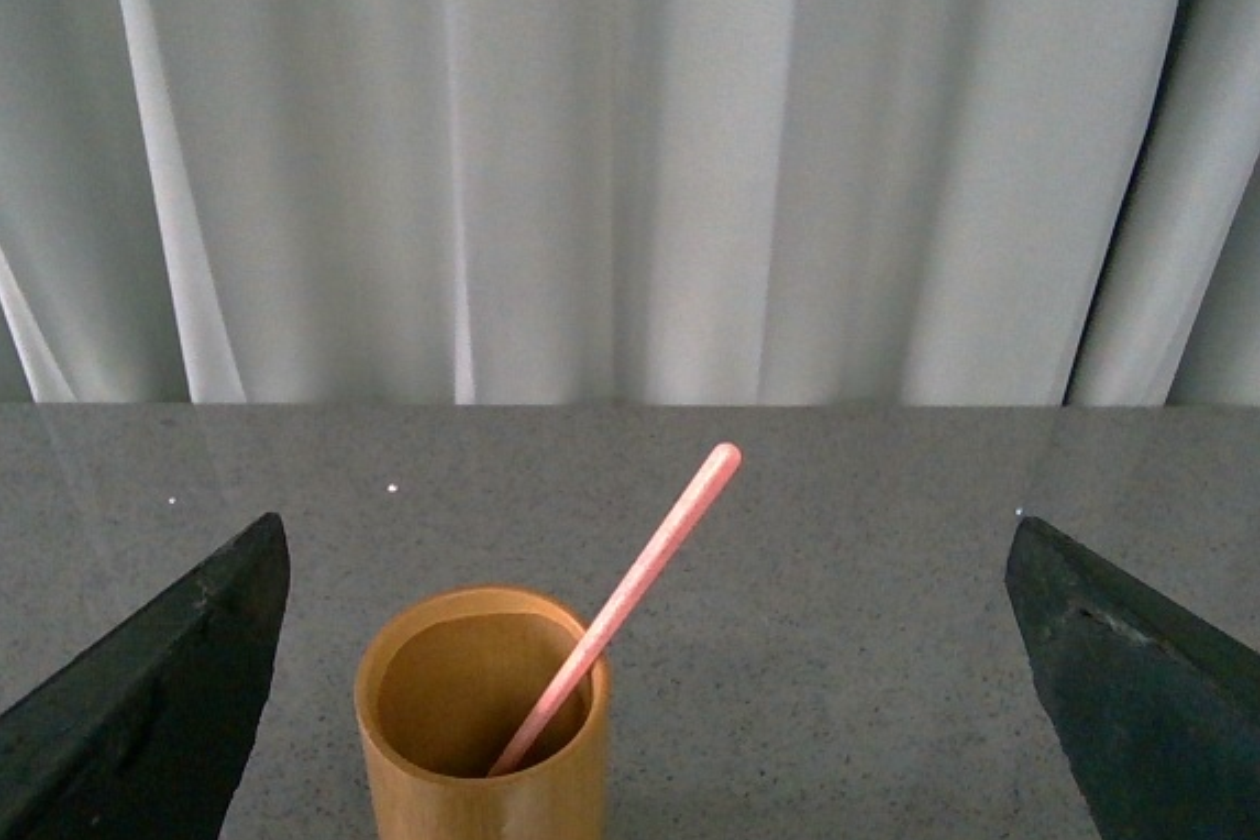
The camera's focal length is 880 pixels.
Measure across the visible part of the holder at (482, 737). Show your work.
Actual span: about 7.8 cm
Opposite edges: (359, 723), (608, 723)
Apparent span = 608 - 359 = 249 px
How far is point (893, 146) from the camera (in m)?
0.575
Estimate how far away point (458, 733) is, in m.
0.327
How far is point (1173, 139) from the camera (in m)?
0.560
